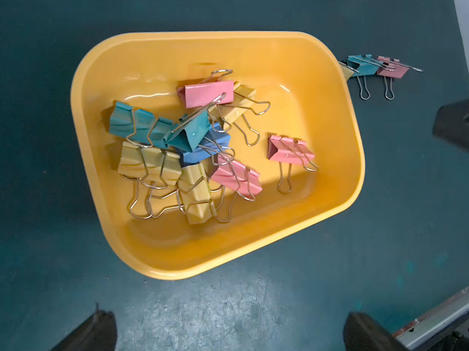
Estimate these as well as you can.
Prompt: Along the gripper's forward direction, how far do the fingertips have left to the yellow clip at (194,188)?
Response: 5.3 in

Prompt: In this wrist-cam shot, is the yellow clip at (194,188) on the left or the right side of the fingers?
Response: left

